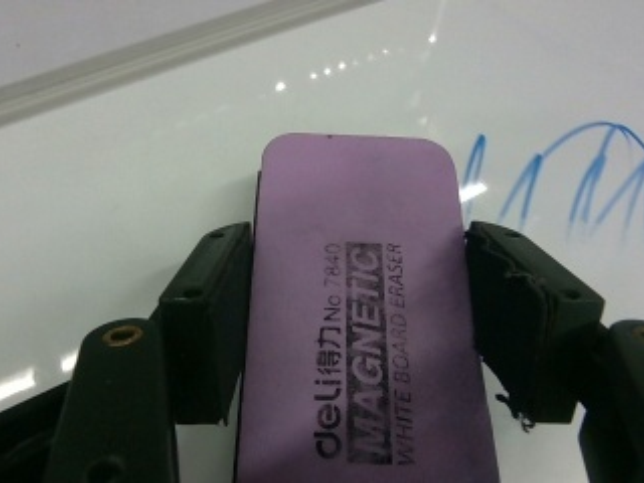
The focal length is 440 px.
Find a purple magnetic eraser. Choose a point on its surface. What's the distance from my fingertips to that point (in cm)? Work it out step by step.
Where the fingertips would meet: pixel (355, 270), depth ≈ 11.4 cm
Purple magnetic eraser: pixel (363, 405), depth ≈ 7.7 cm
Ahead = object depth - fingertip depth = 7.7 - 11.4 = -3.7 cm
Right of the fingertips ≈ -0.2 cm
Down from the fingertips ≈ 2.1 cm
Distance = √(ahead² + right² + down²) = √((-3.7)² + (-0.2)² + 2.1²) = 4.3 cm
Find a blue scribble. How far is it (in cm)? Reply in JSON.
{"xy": [632, 194], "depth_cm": 14.3}
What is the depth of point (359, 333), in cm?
8.3
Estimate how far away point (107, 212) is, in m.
0.137
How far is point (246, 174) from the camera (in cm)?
14.4
